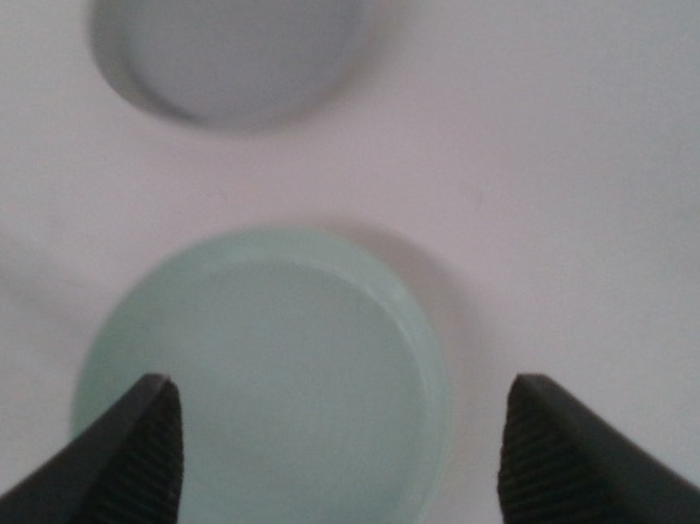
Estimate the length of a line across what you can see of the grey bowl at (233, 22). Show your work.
Physical span ≈ 19.0 cm
Opposite edges: (88, 29), (377, 29)
Apparent span = 377 - 88 = 289 px
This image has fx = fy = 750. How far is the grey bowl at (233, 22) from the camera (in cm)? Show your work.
Distance from the camera = focal length × physical span / apparent span = 750 × 19.0 / 289 = 49.3 cm
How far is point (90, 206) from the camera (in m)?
0.444
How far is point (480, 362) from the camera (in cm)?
36.1
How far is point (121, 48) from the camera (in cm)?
49.1
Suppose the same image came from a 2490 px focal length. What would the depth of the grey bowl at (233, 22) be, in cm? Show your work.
Distance from the camera = focal length × physical span / apparent span = 2490 × 19.0 / 289 = 163.7 cm
